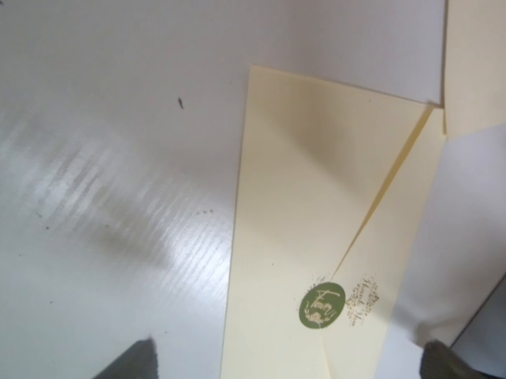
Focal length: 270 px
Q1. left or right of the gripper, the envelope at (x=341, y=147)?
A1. right

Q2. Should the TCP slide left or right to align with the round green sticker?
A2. right

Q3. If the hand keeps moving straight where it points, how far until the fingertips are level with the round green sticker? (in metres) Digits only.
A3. 0.057

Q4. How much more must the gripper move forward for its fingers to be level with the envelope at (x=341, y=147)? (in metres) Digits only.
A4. 0.069

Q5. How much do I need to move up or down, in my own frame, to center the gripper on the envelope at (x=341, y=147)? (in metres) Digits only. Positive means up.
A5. 0.049

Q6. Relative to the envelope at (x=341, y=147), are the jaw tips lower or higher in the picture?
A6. lower

